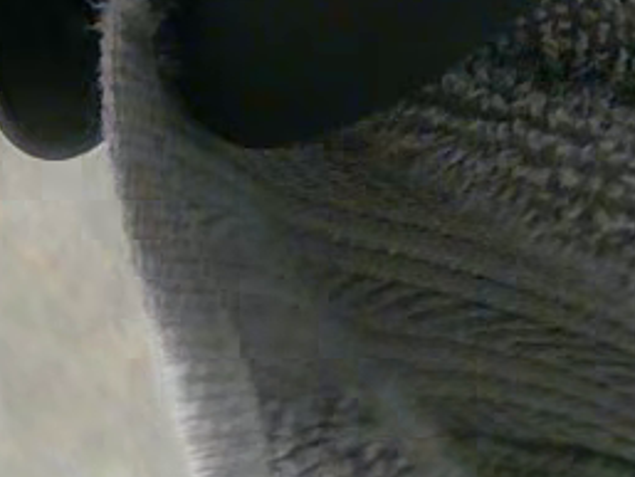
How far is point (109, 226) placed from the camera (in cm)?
68.0

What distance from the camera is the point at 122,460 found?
0.70 meters

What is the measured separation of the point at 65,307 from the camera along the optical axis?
2.223 feet

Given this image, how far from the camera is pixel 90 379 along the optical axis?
2.263ft

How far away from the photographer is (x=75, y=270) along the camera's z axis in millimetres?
675

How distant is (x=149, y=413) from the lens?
70.4 centimetres

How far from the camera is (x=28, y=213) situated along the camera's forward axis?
0.66 m

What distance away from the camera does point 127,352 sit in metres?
0.69

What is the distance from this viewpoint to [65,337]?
681 millimetres
